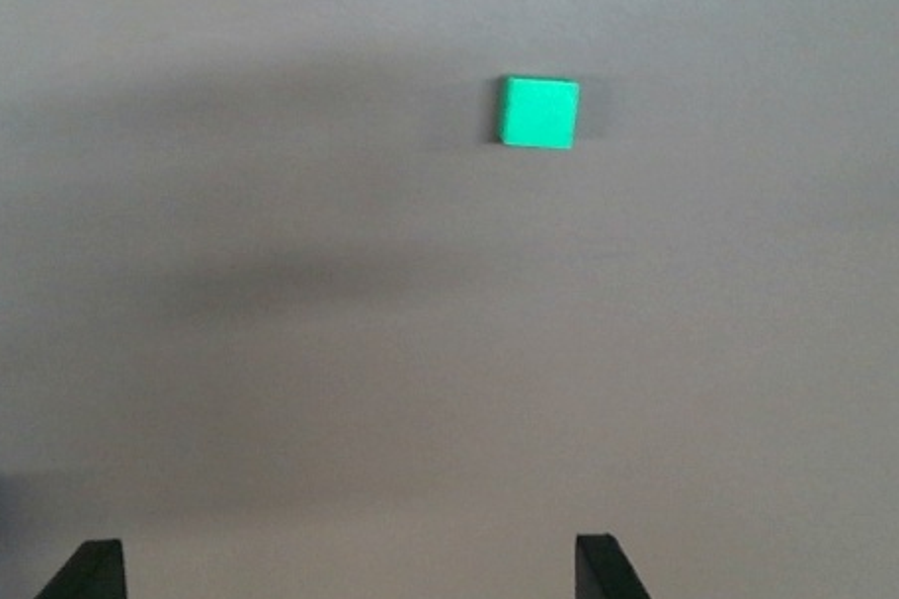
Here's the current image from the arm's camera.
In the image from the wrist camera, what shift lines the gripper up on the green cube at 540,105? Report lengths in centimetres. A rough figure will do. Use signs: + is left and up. (-9, 12)
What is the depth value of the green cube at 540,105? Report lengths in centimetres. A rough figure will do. 41
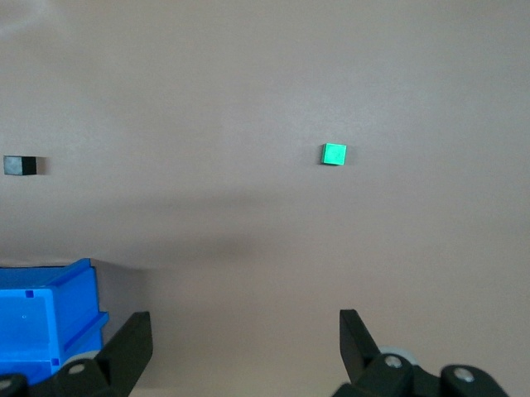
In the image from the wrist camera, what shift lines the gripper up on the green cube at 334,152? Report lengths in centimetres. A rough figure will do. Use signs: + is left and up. (-13, 10)
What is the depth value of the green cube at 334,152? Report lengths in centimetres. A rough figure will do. 57
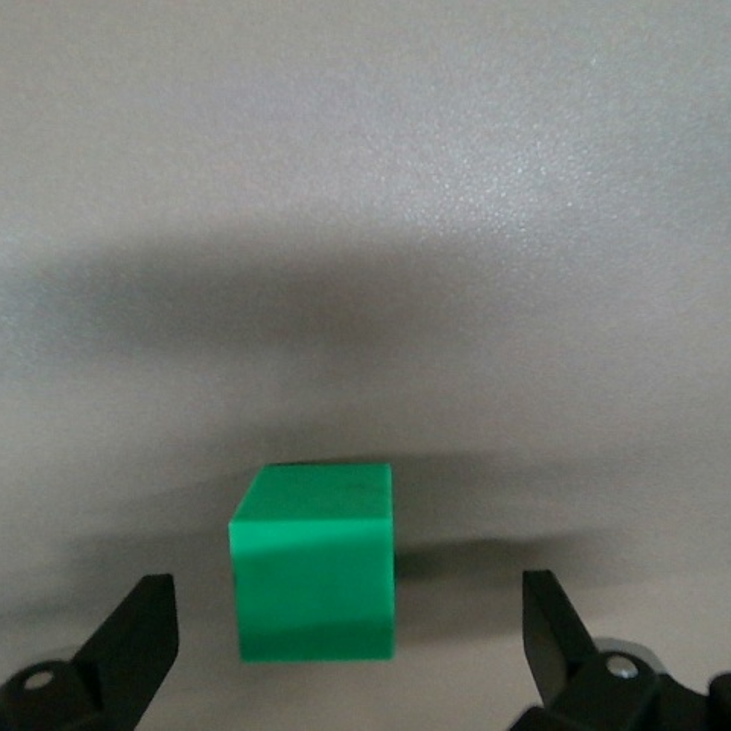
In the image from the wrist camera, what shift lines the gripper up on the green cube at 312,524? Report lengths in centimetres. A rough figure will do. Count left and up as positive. (1, 3)
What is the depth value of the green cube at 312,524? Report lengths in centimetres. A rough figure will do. 13
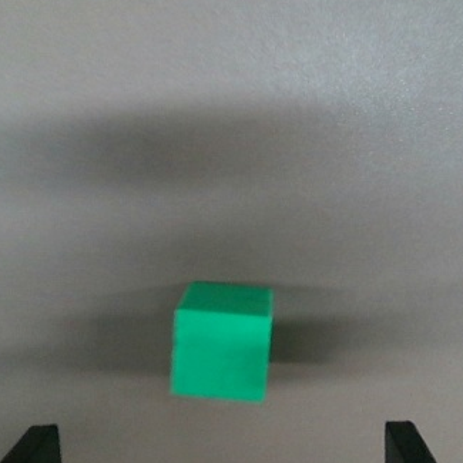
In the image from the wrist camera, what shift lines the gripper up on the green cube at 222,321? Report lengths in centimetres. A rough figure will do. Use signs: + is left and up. (0, 2)
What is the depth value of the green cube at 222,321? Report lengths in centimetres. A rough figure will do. 21
